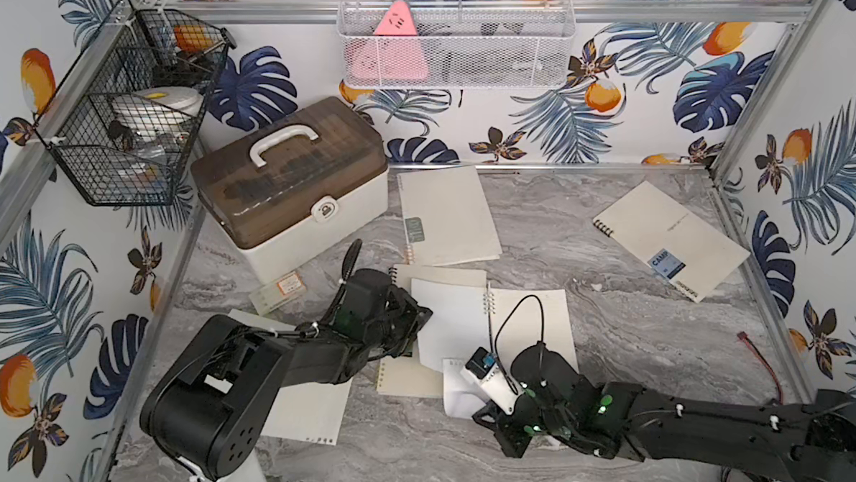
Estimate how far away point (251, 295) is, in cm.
101.5
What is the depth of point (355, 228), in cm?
111.8
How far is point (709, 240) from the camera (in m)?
1.11
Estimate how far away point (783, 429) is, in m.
0.48
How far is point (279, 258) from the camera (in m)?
0.95
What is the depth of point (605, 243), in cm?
110.8
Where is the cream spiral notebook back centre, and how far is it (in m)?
(445, 219), 1.141 m
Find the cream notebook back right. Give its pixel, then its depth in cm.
(680, 246), 110.5 cm
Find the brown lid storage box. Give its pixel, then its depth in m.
(286, 188), 0.919 m
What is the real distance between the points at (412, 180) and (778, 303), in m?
0.80
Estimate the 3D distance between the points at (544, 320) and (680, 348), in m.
0.44
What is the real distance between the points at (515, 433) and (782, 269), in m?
0.68
